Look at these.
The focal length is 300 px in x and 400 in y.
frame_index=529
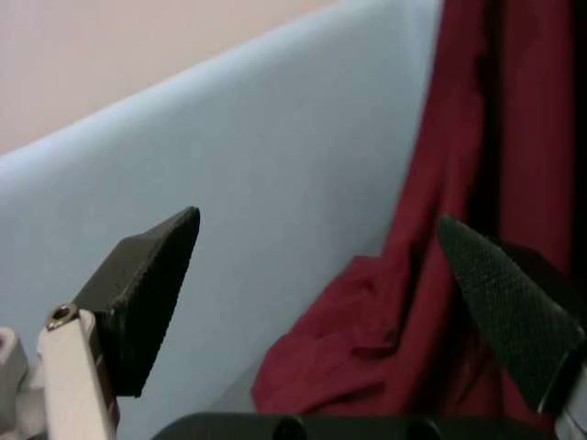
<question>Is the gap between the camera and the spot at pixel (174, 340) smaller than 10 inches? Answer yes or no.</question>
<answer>No.</answer>
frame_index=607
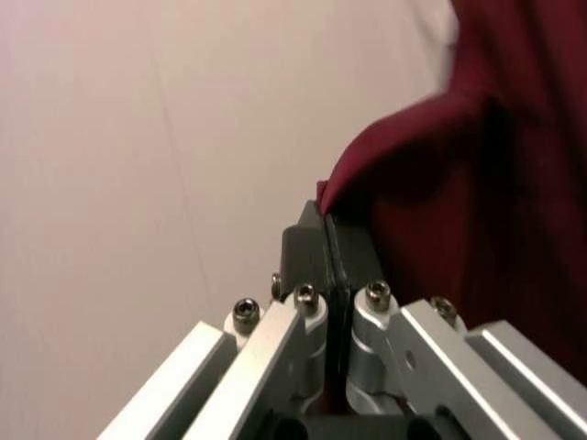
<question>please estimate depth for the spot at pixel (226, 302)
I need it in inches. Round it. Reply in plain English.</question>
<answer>The estimated depth of the spot at pixel (226, 302) from the camera is 21 inches.</answer>
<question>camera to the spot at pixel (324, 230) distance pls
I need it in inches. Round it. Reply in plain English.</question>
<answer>From the look of it, the spot at pixel (324, 230) is 5 inches from the camera.</answer>
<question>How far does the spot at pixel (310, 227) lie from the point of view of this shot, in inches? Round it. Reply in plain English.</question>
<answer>From where the picture was taken, the spot at pixel (310, 227) is about 5 inches away.</answer>
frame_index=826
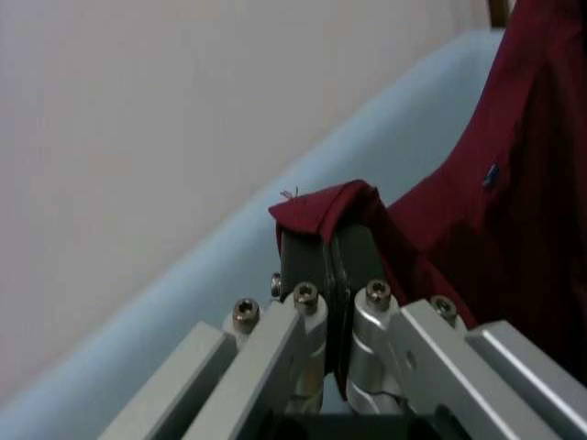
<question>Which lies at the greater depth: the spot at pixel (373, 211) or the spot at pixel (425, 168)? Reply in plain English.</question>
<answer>Out of the spot at pixel (373, 211) and the spot at pixel (425, 168), the one further from the camera is the spot at pixel (425, 168).</answer>
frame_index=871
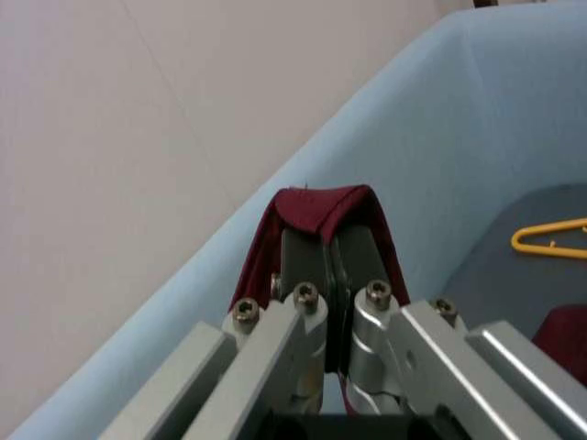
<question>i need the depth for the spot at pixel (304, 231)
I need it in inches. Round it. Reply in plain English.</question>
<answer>The distance from the camera to the spot at pixel (304, 231) is 5 inches.</answer>
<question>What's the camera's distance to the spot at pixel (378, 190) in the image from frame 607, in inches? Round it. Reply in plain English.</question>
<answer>The range from the camera to the spot at pixel (378, 190) in the image from frame 607 is 5 inches.</answer>
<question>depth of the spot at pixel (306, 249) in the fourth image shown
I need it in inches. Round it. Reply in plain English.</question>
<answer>The distance between the lens and the spot at pixel (306, 249) in the fourth image shown is 5 inches.</answer>
